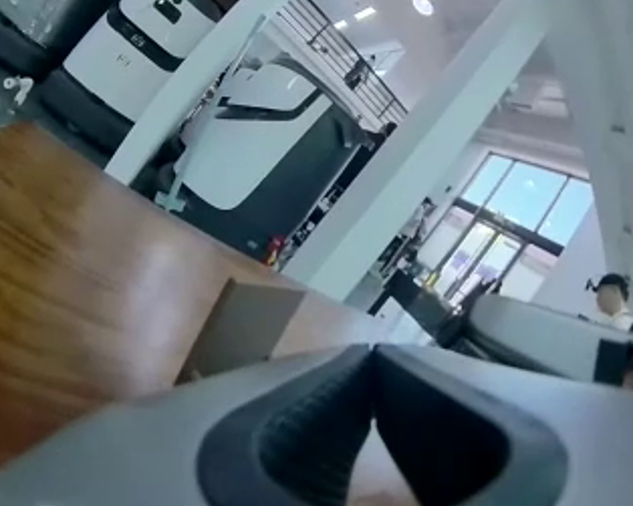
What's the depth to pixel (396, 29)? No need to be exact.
195 in

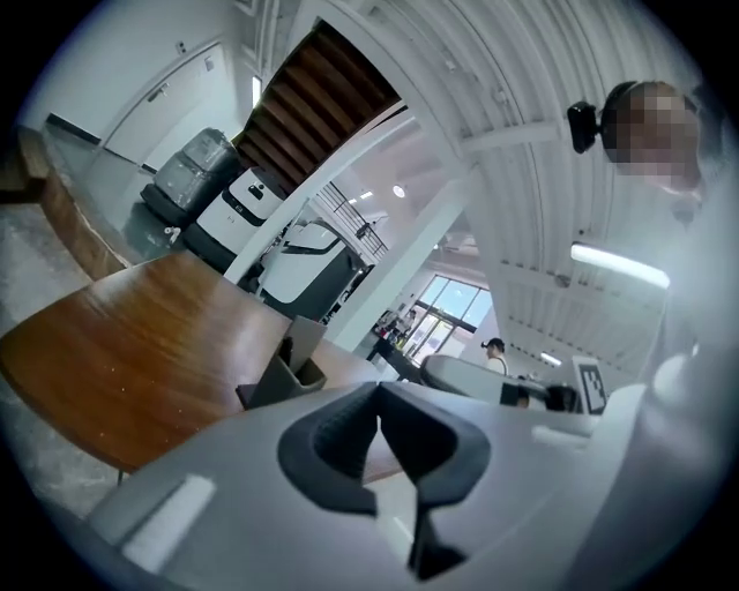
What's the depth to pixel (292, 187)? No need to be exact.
89 in

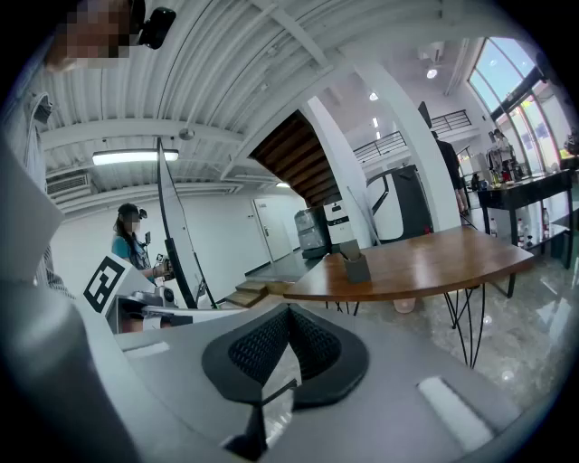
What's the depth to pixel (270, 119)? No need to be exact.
63 in

